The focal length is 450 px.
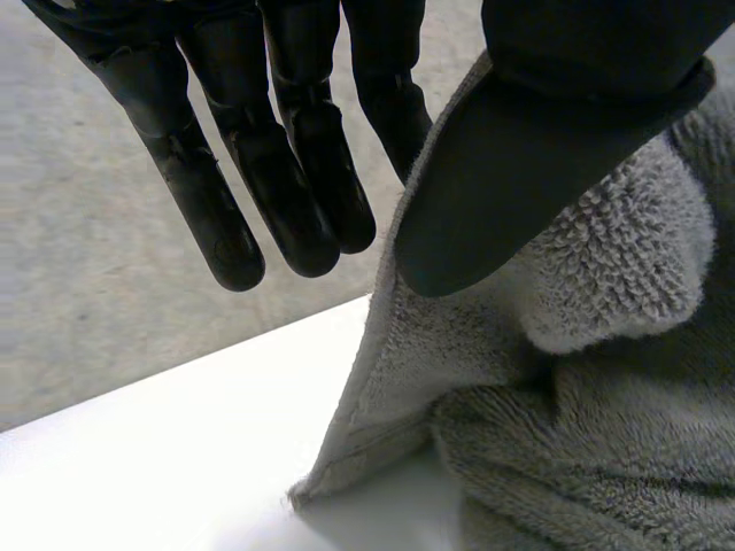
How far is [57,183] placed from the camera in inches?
20.40

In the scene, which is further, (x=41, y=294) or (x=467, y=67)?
(x=467, y=67)

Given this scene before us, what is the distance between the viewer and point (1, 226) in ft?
1.648

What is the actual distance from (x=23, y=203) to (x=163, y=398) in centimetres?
27.3

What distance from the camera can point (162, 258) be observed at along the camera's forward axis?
57.0 centimetres

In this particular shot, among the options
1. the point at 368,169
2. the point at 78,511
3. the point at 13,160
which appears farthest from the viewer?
the point at 368,169

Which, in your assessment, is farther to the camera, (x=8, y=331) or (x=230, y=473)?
(x=8, y=331)

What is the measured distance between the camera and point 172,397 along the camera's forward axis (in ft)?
1.687

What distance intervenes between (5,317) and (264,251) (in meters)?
0.306

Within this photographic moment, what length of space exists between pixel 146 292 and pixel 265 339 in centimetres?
16.1

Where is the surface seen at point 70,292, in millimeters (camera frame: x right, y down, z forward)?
(-356, 15, 535)

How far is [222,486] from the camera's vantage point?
0.363 m

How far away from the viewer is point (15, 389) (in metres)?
0.523

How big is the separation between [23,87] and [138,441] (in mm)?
408

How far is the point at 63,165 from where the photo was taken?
20.42 inches

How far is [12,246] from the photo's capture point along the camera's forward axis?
50.8 cm

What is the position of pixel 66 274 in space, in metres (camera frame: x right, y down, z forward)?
(-0.359, -0.005, 0.531)

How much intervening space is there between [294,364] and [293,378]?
0.095 feet

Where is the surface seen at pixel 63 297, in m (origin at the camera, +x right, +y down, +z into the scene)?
(-0.363, 0.022, 0.533)

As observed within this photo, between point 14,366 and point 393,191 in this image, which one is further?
point 393,191

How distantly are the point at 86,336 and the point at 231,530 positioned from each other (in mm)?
351

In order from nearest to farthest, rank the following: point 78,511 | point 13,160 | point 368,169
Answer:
point 78,511 → point 13,160 → point 368,169

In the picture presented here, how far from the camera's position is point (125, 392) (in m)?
0.548
